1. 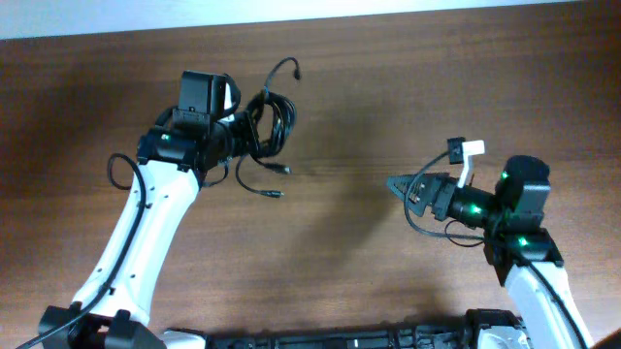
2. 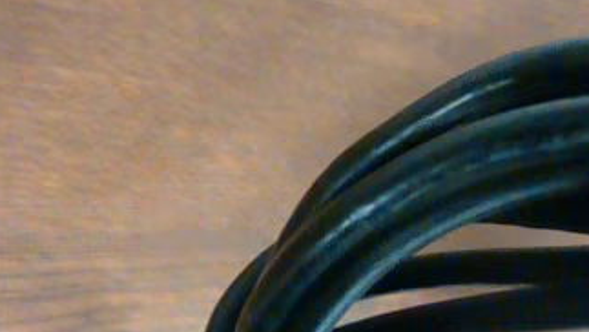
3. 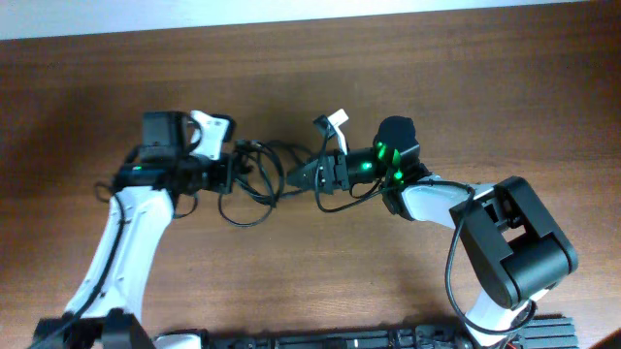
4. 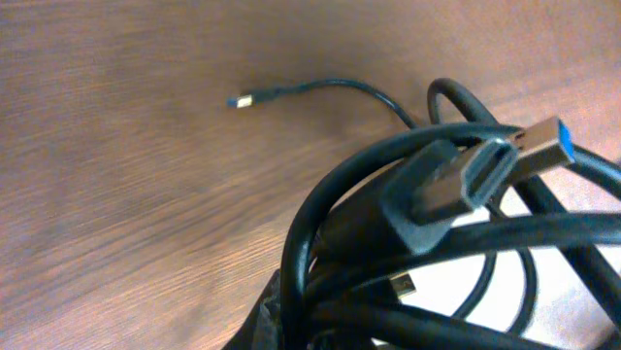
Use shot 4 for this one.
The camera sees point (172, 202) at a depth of 7.8 in.
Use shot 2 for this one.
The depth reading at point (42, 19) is 10.0 in.
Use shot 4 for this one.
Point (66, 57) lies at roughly 7.3 in from the camera.
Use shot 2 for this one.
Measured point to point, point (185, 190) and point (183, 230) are 0.7 in apart.
